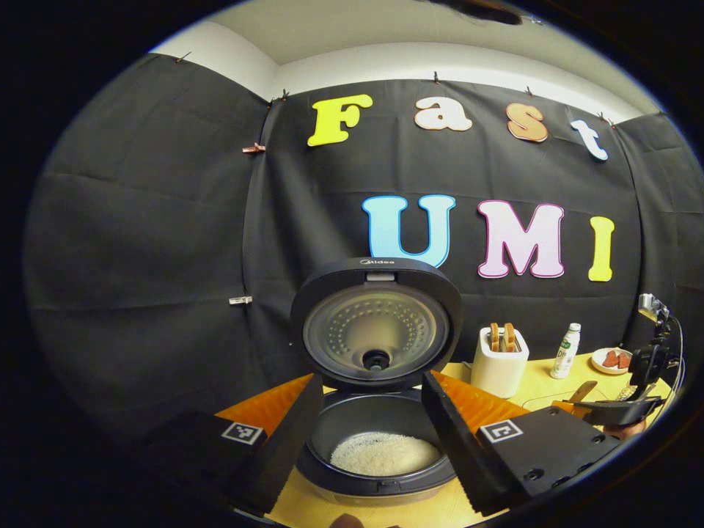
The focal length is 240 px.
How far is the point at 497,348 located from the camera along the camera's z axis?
1.537 feet

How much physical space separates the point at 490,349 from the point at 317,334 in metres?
0.46

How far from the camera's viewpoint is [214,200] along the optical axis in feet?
2.46

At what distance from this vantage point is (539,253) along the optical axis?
65.2 centimetres

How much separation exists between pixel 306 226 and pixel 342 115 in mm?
600

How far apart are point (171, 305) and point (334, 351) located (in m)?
0.62

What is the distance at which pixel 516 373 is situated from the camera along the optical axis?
1.356 feet

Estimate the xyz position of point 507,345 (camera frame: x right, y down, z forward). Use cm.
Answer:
(38.8, 23.3, 46.1)

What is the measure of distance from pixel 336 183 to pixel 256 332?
774 millimetres

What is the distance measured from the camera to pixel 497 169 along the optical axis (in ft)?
2.30

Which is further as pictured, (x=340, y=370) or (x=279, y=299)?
(x=279, y=299)

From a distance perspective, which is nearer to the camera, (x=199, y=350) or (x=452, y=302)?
(x=452, y=302)

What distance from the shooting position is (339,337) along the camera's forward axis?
0.32 meters

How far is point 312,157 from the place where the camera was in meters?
0.89

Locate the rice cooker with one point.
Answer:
(378, 469)

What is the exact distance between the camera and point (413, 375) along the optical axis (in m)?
0.34

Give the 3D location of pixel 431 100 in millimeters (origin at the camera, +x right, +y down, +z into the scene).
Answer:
(334, -834, 760)

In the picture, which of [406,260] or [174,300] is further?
[174,300]
